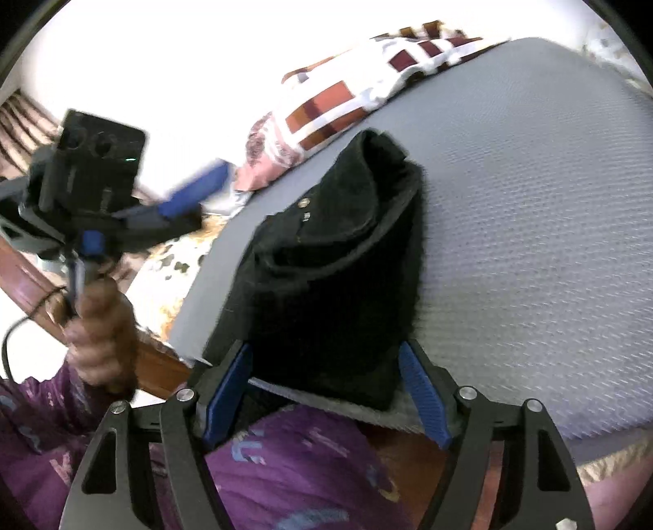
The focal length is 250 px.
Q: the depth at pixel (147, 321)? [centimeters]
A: approx. 77.7cm
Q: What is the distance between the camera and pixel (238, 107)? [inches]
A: approx. 26.1in
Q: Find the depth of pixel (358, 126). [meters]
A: approx. 0.458m
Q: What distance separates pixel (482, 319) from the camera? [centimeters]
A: approx. 11.7cm
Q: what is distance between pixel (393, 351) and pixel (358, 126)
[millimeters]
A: approx. 465mm
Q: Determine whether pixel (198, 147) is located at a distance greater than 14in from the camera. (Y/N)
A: Y
